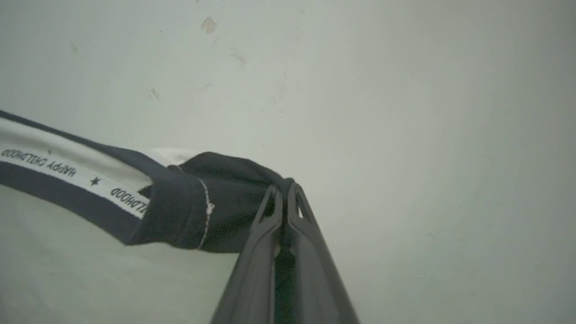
Question: what depth is point (437, 296) at
Spell it out.
Answer: eleven inches

Question: Find the depth of point (424, 214). Spell it out.
Answer: eleven inches

Question: Distance of point (483, 290) from camera < 5.9 inches?
Answer: no

Question: Distance of point (346, 253) from the lens? Spell it out.
Answer: eleven inches

Question: How far away from the viewer does point (321, 183) sit? Spell it out.
Answer: thirteen inches

